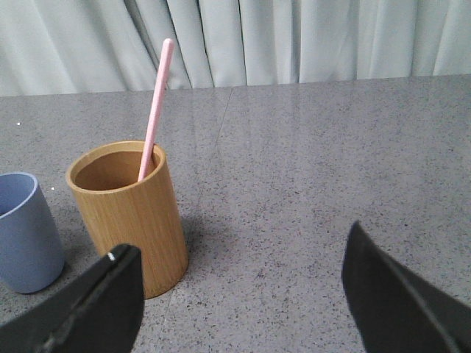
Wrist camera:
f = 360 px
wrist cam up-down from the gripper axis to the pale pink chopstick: 58 millimetres up
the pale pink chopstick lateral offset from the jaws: 60 millimetres left
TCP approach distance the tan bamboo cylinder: 157 millimetres
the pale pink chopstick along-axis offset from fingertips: 226 millimetres
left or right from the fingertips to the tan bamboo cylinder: left
